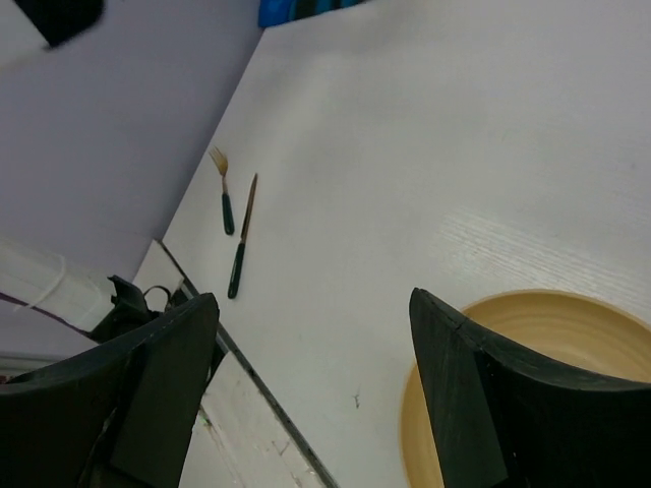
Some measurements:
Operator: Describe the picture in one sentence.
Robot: A gripper with two black fingers is over a white surface with a fork, a knife and a round yellowish dish on it.
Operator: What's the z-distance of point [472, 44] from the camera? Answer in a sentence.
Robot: Point [472, 44] appears at a camera distance of 39.1 cm.
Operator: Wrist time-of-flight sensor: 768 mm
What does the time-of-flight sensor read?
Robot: The time-of-flight sensor reads 768 mm.
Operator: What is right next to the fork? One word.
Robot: Knife
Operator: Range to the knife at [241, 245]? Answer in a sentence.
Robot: The knife at [241, 245] lies at roughly 57.9 cm from the camera.
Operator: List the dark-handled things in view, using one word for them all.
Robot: Cutlery
